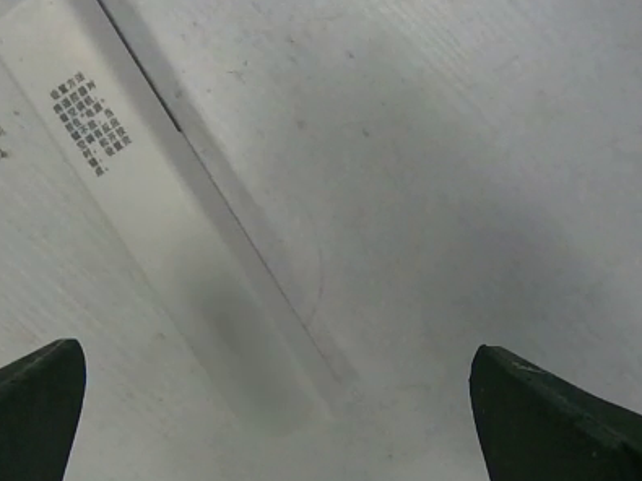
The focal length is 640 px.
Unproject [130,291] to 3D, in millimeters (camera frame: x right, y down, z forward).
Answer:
(-66, 18, 219)

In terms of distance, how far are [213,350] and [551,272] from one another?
4.35 inches

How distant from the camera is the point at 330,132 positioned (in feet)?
0.657

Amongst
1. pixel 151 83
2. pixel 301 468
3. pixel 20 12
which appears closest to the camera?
pixel 20 12

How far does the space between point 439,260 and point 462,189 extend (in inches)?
0.93

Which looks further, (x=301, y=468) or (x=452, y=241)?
(x=301, y=468)

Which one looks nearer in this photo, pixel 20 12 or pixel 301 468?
pixel 20 12

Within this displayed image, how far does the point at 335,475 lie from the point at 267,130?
0.410ft

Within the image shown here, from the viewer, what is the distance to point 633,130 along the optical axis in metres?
0.192

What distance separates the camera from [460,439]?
0.221 metres

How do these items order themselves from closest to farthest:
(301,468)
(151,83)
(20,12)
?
1. (20,12)
2. (151,83)
3. (301,468)

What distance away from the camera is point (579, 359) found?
21.1cm

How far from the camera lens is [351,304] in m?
0.213

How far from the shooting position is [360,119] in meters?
0.199

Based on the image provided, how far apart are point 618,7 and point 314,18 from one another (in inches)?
3.35

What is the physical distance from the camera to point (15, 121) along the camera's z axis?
208 mm

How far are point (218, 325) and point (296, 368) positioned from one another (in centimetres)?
3.0

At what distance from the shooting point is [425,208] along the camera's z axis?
0.203m

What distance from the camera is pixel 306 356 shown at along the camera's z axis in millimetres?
214

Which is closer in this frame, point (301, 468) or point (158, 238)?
point (158, 238)

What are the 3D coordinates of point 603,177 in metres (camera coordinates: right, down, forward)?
(0.084, -0.018, 0.196)

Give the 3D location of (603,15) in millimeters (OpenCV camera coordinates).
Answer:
(79, -63, 186)

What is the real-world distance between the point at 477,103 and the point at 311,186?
55 mm
